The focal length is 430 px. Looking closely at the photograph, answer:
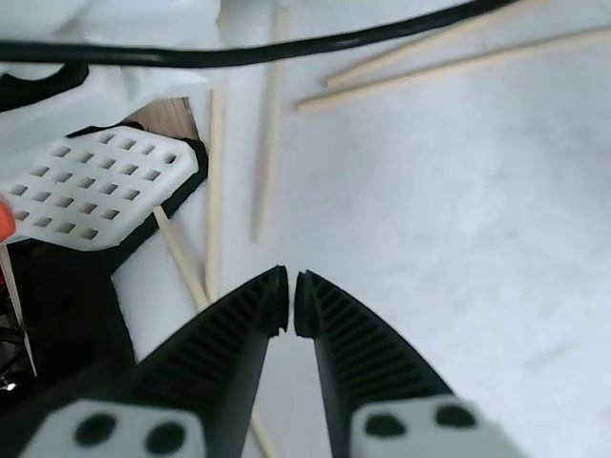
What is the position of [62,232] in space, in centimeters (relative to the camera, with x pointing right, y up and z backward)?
(-9.7, -0.1, -16.6)

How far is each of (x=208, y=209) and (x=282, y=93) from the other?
0.196ft

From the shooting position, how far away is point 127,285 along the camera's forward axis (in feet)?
0.589

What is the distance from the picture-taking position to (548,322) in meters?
0.186

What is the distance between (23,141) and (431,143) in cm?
15.5

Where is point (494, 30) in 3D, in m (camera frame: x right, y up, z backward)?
(0.081, 0.090, -0.195)

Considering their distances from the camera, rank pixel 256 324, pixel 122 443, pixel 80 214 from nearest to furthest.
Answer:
pixel 122 443
pixel 256 324
pixel 80 214

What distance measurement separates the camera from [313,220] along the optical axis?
185 millimetres

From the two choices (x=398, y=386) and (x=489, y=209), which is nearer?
(x=398, y=386)

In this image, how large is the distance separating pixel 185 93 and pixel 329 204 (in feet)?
0.238

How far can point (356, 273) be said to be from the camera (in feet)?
0.603

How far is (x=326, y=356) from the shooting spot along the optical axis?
9.8 centimetres

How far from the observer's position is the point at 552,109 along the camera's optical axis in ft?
0.635

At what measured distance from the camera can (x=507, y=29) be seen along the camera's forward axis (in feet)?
0.641

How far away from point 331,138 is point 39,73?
0.107 m

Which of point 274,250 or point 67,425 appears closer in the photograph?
point 67,425

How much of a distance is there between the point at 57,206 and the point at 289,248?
0.299 feet

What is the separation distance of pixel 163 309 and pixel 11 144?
81 mm

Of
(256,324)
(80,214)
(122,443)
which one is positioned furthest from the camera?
(80,214)

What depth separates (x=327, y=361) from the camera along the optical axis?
97 millimetres

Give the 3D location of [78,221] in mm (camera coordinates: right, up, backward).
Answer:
(-90, 3, -165)

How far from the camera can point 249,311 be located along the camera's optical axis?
0.114 m

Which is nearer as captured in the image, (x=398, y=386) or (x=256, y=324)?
(x=398, y=386)
